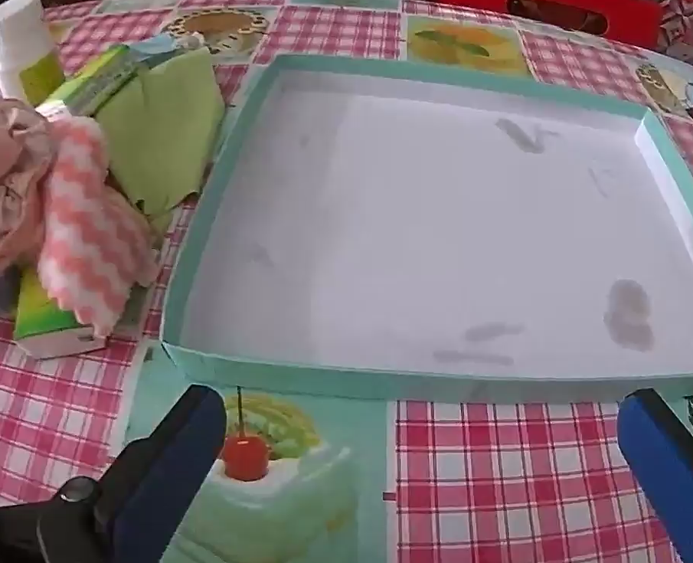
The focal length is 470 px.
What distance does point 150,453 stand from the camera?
8.0 cm

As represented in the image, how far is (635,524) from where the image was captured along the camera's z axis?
0.16 m

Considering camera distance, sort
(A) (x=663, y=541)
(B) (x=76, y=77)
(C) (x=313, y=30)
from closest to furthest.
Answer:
(A) (x=663, y=541) → (B) (x=76, y=77) → (C) (x=313, y=30)

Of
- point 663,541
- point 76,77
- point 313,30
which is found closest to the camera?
point 663,541

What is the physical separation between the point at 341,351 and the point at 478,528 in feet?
0.32

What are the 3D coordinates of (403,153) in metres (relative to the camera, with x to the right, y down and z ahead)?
(0.036, -0.081, 0.289)

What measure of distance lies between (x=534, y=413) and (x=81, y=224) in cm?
21.8

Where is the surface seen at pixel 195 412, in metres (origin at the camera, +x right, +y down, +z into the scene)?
(-0.033, 0.028, 0.095)

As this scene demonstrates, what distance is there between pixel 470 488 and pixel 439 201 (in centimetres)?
16.0

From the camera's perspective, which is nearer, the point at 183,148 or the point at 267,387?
the point at 267,387

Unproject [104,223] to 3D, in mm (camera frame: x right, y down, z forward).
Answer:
(-109, -24, 190)

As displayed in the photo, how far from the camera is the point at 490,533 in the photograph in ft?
0.53

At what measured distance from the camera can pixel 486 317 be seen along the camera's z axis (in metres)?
0.22

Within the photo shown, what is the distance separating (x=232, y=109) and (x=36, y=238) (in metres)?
0.18

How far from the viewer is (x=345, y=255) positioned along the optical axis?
24.1 centimetres

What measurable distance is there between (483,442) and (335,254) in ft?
0.39

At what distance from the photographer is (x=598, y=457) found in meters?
0.18

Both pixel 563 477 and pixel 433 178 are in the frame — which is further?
pixel 433 178

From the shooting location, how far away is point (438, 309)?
0.732 feet

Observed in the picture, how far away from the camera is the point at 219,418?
104 millimetres

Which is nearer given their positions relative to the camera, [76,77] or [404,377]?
[404,377]

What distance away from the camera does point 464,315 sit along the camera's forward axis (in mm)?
221

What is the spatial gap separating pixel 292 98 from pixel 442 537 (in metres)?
0.29
